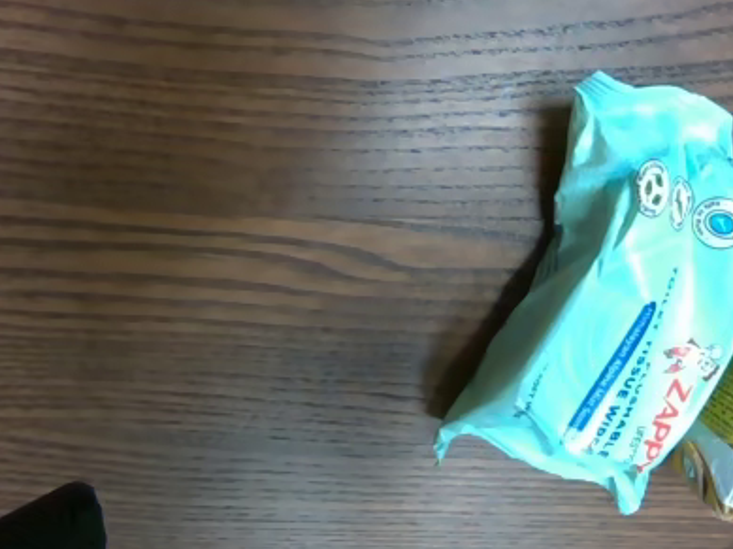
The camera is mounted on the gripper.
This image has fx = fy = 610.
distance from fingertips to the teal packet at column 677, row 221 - 4 inches.
